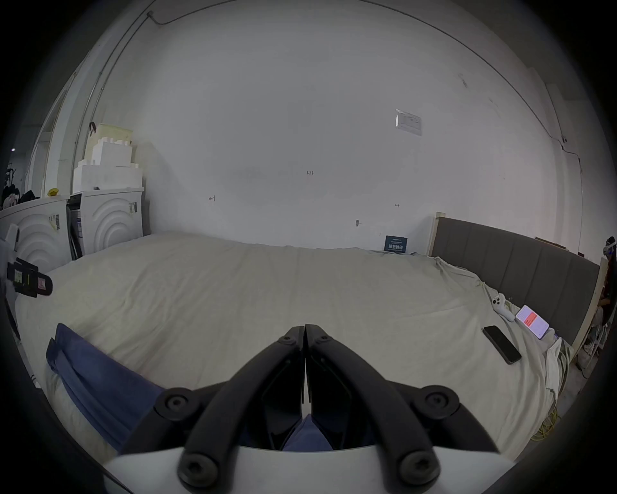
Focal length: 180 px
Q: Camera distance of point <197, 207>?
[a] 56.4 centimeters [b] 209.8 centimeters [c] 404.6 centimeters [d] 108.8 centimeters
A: d
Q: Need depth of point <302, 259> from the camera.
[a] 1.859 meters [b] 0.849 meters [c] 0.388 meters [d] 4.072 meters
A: b
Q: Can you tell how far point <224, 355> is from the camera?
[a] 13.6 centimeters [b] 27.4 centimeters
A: b
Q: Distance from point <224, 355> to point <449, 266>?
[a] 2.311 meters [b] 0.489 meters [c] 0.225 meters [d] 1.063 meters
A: d
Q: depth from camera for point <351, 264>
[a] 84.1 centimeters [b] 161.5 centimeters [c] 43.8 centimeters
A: a
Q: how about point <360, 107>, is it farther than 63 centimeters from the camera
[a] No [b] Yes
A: b
